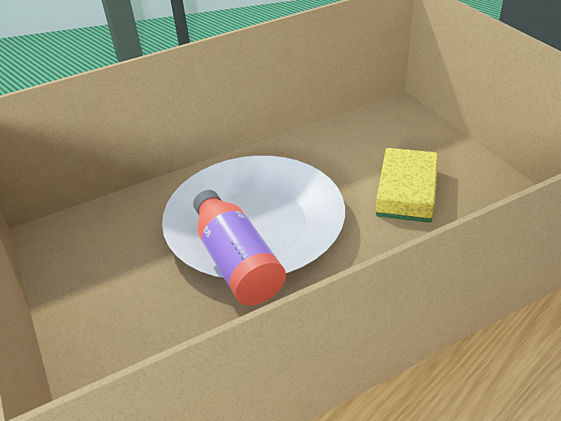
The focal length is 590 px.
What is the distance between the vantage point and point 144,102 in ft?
2.298

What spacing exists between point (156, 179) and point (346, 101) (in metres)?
0.298

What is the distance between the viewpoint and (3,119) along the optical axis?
2.077ft

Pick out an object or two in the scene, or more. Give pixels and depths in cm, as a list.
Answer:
- plate (269, 201): 71.9 cm
- bottle (238, 250): 55.9 cm
- sponge (407, 185): 68.5 cm

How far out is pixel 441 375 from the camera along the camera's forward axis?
0.535 m

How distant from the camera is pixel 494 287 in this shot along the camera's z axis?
528 mm

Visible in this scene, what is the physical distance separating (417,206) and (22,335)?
0.427 m

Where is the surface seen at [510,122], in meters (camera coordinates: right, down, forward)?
(0.283, -0.108, 0.721)

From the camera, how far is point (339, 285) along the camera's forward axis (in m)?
0.411

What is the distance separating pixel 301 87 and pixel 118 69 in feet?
0.826

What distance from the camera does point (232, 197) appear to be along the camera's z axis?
72.8 centimetres

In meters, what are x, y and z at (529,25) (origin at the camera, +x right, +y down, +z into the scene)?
(0.788, -0.586, 1.857)

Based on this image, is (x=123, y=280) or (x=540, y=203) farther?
(x=123, y=280)

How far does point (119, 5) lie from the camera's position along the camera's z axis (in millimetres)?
2602

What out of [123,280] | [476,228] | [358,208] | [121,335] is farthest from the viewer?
[358,208]

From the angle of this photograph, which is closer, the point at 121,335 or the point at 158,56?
the point at 121,335

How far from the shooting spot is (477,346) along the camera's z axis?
0.556 metres

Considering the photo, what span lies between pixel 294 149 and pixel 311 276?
9.14 inches
